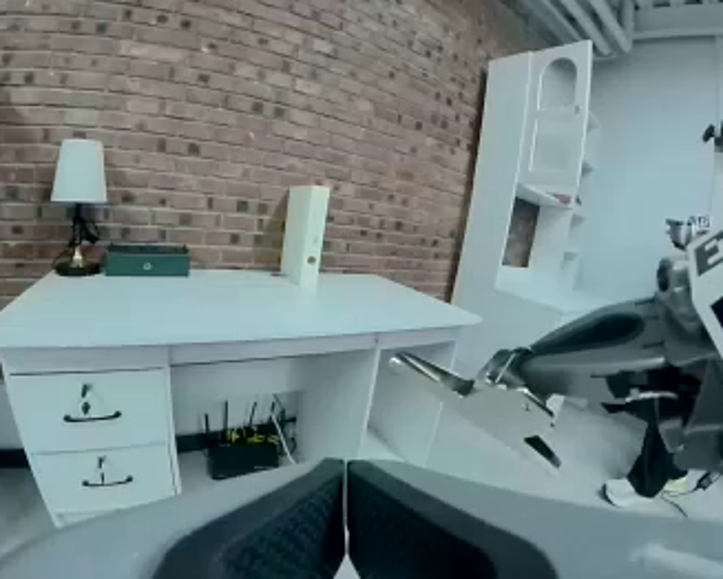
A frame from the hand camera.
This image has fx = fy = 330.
Find the distance between the surface at [306, 283] and the camera. (in centimeters) Just the number.
106.8
Range to the surface at [200, 20]? (in centimeters) Just the number.
86.8
depth check: the surface at [602, 447] beyond the surface at [67, 365]?
yep
is the camera less than 73 centimeters away from the surface at [204, 235]
nope
Report the depth value at the surface at [478, 56]. (in centimeters) Just the number.
155.3
If you measured straight from the surface at [306, 283] to the surface at [542, 138] with a ruler, what would you get? (in centimeters) Just the number.
127.8
